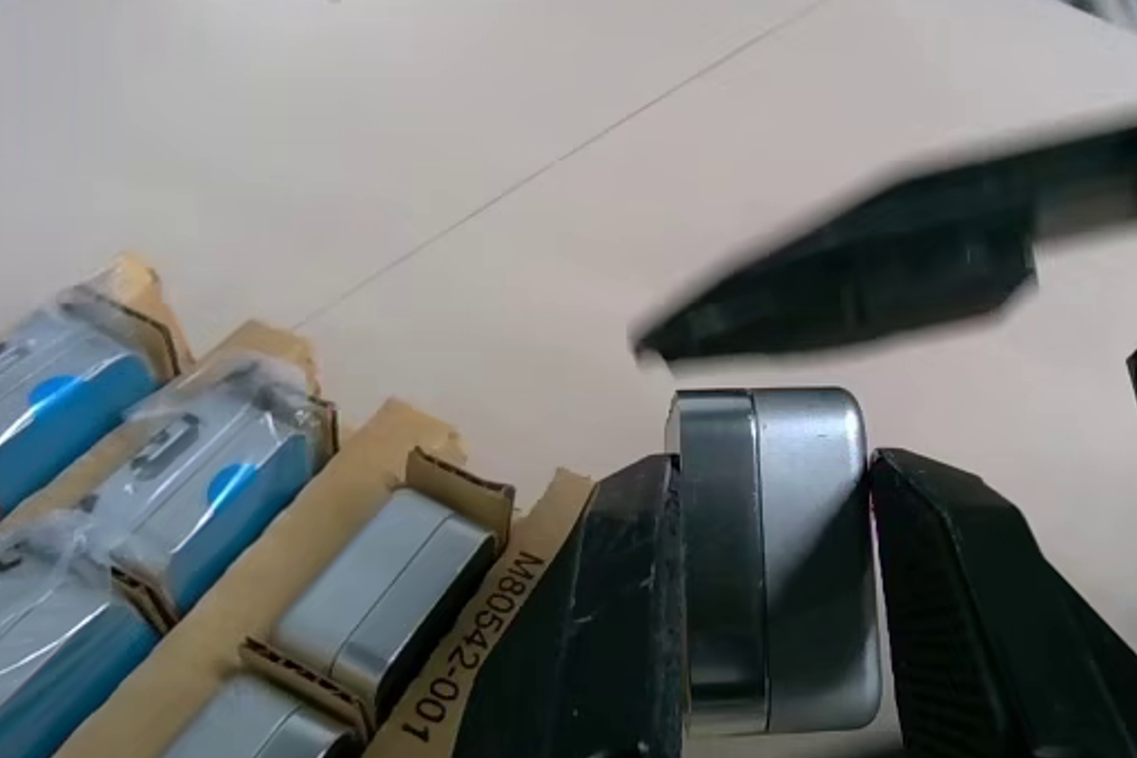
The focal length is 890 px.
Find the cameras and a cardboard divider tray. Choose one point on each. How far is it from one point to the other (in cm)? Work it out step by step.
Cameras: at (765, 567), depth ≈ 9.9 cm
Cardboard divider tray: at (464, 625), depth ≈ 17.4 cm
Offset across the image ≈ 5.9 cm
Depth offset = 17.4 - 9.9 = 7.5 cm
Total distance = √(offset across the image² + depth offset²) = √(5.9² + 7.5²) = 9.5 cm
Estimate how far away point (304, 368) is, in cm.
20.1
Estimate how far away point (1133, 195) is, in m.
0.121
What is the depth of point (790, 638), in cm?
9.9
